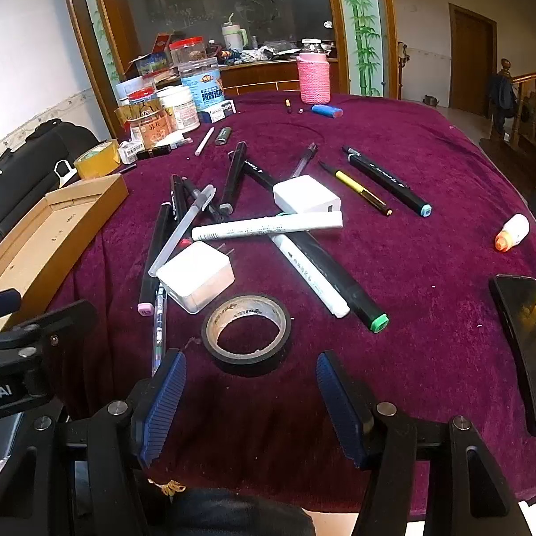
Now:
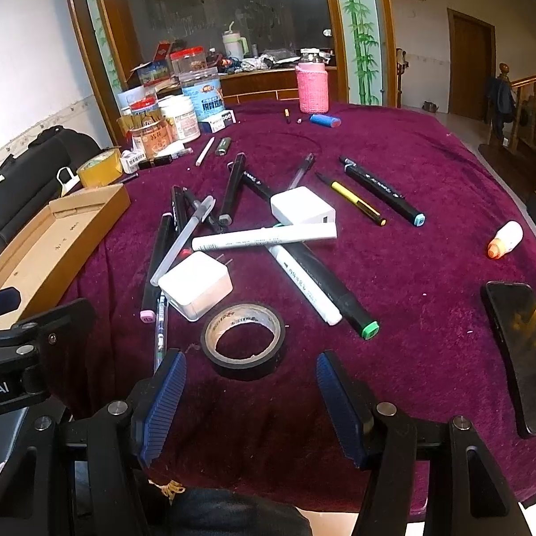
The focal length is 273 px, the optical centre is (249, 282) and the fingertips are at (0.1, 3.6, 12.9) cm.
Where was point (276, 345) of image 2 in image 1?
[282, 339]
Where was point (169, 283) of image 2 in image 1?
[168, 274]
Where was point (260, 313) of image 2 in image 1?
[264, 305]
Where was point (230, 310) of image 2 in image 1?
[233, 302]
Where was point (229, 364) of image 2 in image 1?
[231, 359]
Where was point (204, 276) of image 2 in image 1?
[205, 266]
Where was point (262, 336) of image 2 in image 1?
[266, 329]
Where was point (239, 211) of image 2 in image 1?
[240, 200]
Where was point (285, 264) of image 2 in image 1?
[289, 254]
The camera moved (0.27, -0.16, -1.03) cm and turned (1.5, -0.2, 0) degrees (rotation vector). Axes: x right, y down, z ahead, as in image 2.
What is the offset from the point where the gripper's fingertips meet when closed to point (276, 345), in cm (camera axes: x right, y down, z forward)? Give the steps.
In image 1: (282, 339)
Lens distortion: small
Without the rotation = (282, 339) rotated by (-1.5, 0.2, 0) degrees = (283, 347)
Shift in x = 283 - 276 = 7 px, too small to triangulate
Estimated depth ≈ 17.1 cm
Right of the camera = (x - centre x) × depth / focal length = (276 - 249) × 17.1 / 273 = 1.7 cm
Down from the camera = (y - centre y) × depth / focal length = (345 - 282) × 17.1 / 273 = 3.9 cm
From the fingertips = (right, down, depth) - fingertips = (1.7, 3.9, 17.1) - (0.1, 3.6, 12.9) = (1.6, 0.3, 4.2) cm
Between the fingers? no
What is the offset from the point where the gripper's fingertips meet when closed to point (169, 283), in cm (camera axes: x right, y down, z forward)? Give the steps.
In image 1: (168, 274)
Lens distortion: small
Without the rotation = (168, 274) rotated by (-1.5, 0.2, 0) degrees = (169, 281)
Shift in y = 281 - 283 = -2 px, too small to triangulate
Estimated depth ≈ 22.3 cm
Right of the camera ≈ -6.7 cm
Down from the camera ≈ 0.1 cm
From the fingertips = (right, down, depth) - fingertips = (-6.7, 0.1, 22.3) - (0.1, 3.6, 12.9) = (-6.8, -3.5, 9.4) cm
Between the fingers? no
